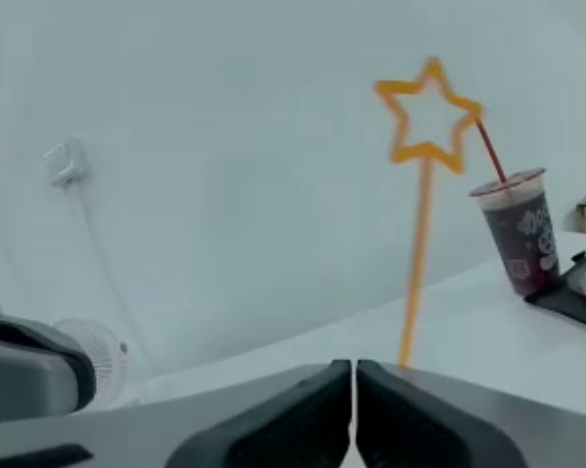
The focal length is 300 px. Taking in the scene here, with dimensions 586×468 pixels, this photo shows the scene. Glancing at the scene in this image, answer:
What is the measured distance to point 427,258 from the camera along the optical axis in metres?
0.577

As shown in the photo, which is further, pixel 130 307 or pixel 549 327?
pixel 130 307

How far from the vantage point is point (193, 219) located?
0.597 metres

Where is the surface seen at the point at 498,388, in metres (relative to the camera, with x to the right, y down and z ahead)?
(0.159, 0.129, 0.189)

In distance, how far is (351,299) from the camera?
59.3cm

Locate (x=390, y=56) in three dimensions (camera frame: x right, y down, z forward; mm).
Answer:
(194, -377, 539)

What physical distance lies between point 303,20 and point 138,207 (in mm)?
518

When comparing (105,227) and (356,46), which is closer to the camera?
(356,46)

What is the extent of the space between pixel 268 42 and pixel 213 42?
0.117 metres

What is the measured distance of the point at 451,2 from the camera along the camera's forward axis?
513 mm

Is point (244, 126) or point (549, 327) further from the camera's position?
point (244, 126)

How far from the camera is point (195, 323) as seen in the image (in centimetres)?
61.6

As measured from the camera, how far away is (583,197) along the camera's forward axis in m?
0.536

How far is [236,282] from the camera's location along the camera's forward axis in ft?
1.978

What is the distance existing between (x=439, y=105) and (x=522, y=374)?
0.548 m

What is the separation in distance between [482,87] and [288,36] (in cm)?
44.6

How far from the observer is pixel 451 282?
0.429 m

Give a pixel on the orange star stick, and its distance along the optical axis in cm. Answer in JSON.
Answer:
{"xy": [413, 270], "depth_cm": 57.8}
